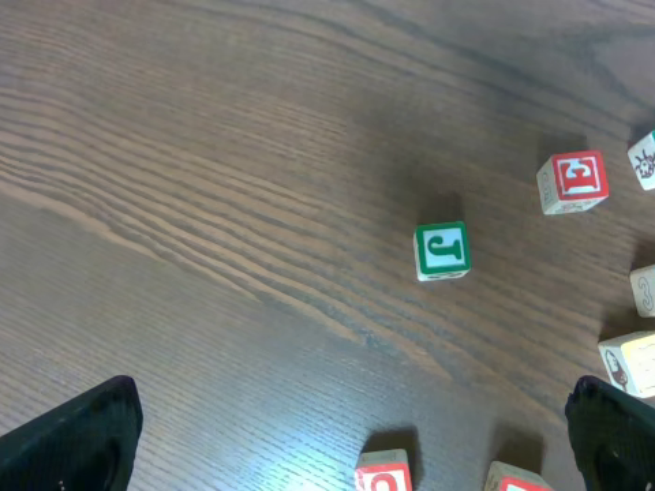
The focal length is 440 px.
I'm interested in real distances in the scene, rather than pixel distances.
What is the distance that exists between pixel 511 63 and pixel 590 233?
0.437ft

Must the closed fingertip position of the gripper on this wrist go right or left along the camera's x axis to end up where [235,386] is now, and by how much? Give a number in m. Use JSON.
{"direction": "left", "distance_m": 0.064}

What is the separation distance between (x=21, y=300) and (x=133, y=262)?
89mm

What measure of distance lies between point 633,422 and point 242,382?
25.7 cm

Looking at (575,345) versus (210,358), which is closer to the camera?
(575,345)

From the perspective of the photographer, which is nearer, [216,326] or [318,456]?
[318,456]

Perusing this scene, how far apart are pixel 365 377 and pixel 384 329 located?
0.033 meters

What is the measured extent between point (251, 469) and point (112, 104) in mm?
289

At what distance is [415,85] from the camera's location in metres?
0.319

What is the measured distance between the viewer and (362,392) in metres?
0.282

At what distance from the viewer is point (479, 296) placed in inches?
11.13

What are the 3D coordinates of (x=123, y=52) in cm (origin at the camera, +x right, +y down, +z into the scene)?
(-16.3, -15.5, 36.1)

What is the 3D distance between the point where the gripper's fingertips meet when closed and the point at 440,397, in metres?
0.201

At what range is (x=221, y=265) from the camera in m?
0.313

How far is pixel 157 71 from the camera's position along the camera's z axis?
1.158ft

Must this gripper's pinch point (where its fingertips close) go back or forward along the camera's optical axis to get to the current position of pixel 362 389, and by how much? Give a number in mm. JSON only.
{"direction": "forward", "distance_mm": 187}

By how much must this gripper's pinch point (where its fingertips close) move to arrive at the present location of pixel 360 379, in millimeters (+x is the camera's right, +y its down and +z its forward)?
(18, 52, 189)

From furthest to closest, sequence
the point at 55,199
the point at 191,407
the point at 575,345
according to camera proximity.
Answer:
1. the point at 55,199
2. the point at 191,407
3. the point at 575,345

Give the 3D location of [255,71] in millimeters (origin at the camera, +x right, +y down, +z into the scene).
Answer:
(-54, -132, 340)

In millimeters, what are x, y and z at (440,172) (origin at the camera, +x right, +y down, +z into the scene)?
(78, -50, 303)

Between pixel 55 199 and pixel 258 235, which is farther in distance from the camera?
pixel 55 199

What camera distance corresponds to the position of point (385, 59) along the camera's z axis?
0.326m

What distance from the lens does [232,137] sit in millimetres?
332

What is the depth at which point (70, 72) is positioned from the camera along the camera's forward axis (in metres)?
0.365

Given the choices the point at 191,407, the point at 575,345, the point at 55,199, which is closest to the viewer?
the point at 575,345

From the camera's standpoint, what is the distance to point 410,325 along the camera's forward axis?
0.938 feet

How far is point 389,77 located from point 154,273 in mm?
220
